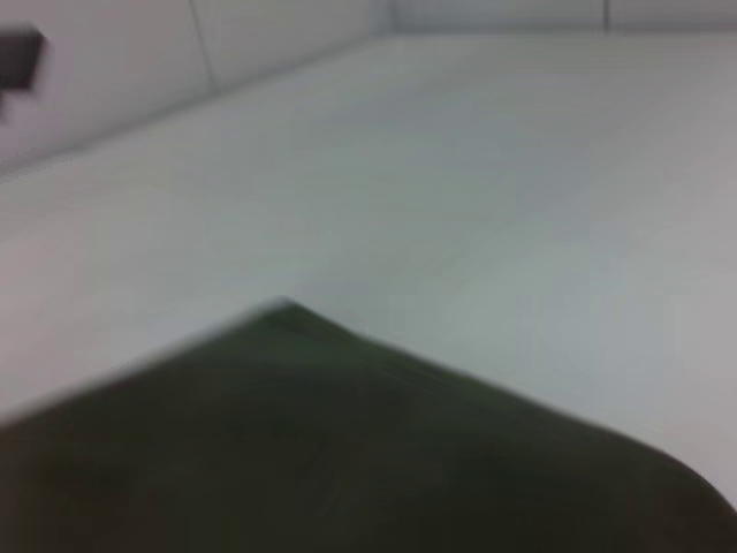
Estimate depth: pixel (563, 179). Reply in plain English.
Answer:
Pixel (563, 179) has a depth from the camera of 562 millimeters.
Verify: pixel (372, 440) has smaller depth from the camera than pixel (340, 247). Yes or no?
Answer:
Yes
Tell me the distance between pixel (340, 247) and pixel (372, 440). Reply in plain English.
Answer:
The vector from pixel (340, 247) to pixel (372, 440) has a length of 222 millimeters.
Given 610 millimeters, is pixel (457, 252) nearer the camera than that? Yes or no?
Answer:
Yes
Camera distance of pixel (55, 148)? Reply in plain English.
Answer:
The camera is separated from pixel (55, 148) by 833 millimeters.
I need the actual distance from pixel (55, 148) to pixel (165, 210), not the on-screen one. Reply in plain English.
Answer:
From pixel (55, 148) to pixel (165, 210) it is 275 millimeters.
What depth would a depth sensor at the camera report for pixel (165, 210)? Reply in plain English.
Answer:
The z-distance from the camera to pixel (165, 210) is 650 millimeters.
